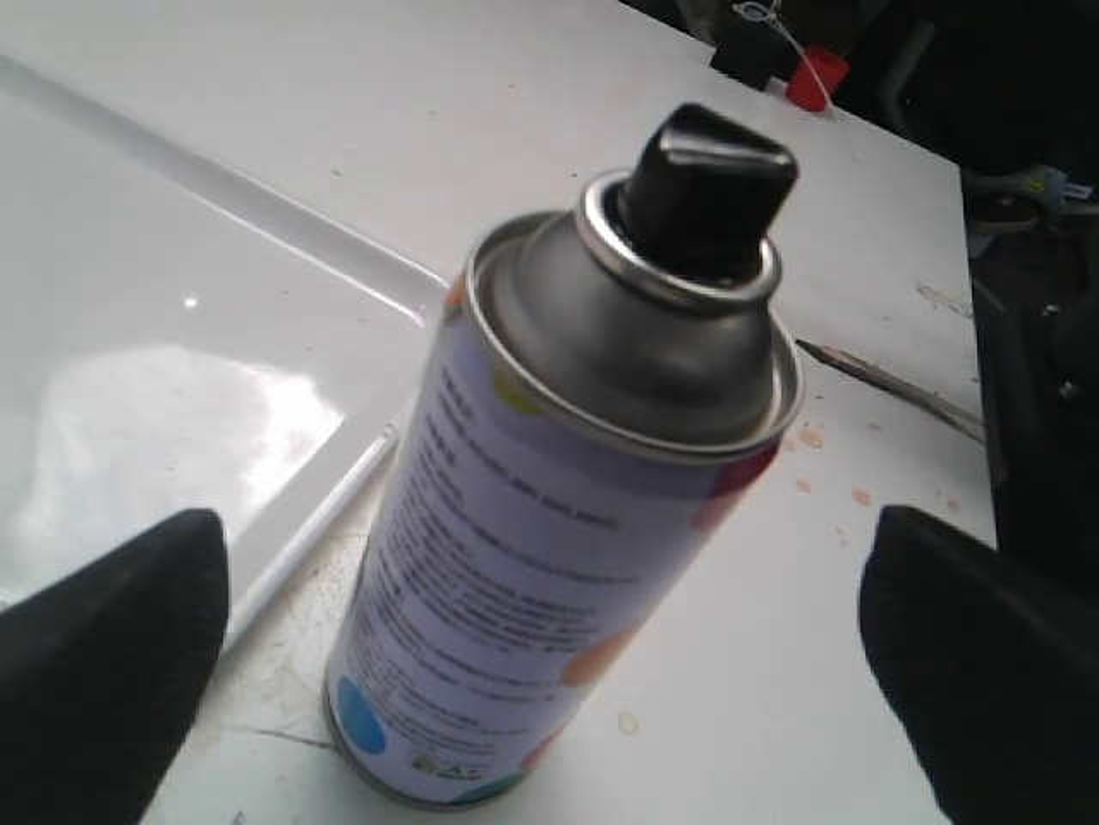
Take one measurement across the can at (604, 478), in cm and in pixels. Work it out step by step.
Actual span ≈ 5.1 cm
Edges: (422, 387), (712, 532)
Apparent span = √((712 - 422)² + (532 - 387)²) = 324 px
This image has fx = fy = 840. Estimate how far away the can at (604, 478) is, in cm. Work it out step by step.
Depth = focal length · actual span / apparent span = 840 · 5.1 / 324 = 13.2 cm
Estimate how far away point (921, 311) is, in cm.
44.9
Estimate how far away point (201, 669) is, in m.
0.10
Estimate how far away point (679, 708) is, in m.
0.23
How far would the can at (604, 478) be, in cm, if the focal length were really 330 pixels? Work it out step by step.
Depth = focal length · actual span / apparent span = 330 · 5.1 / 324 = 5.2 cm
